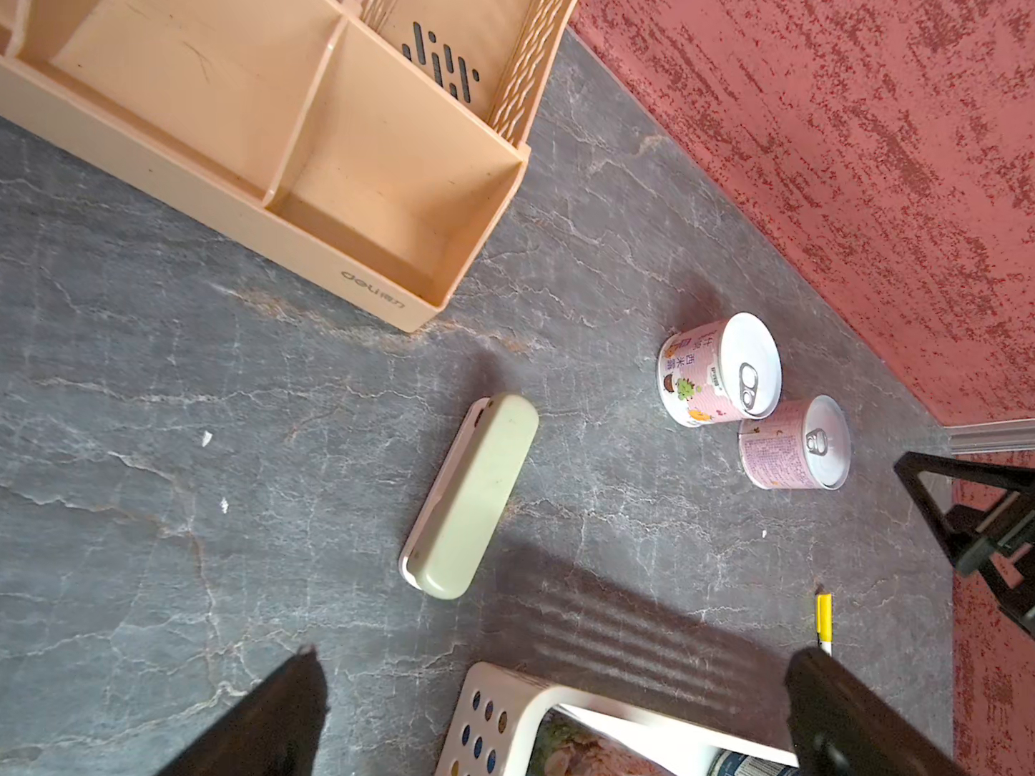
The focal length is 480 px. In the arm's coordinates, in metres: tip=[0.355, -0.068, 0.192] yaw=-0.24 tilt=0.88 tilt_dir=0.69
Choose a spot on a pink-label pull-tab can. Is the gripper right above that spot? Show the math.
Pink-label pull-tab can: pixel (777, 453)
Going straight down, the gripper lands at: (343, 572)
Error right in the picture ≈ 0.332 m
Error up in the picture ≈ 0.070 m
Picture right, in the arm's axes = (cos(yaw), sin(yaw)) = (cos(-0.24), sin(-0.24)) = (0.971, -0.238)
Picture up, in the arm's axes = (-sin(yaw), cos(yaw)) = (0.238, 0.971)
Move = error right × picture right + error up × picture up = 0.332 × (0.971, -0.238) + 0.070 × (0.238, 0.971) = (0.339, -0.011) m
Goal = tip + move = (0.355, -0.068) + (0.339, -0.011) = (0.694, -0.079) m
Distance to move = √(0.339² + (-0.011)²) = 0.339 m
Lined up (within 0.02 m)? 0.339 ≥ 0.02, so no
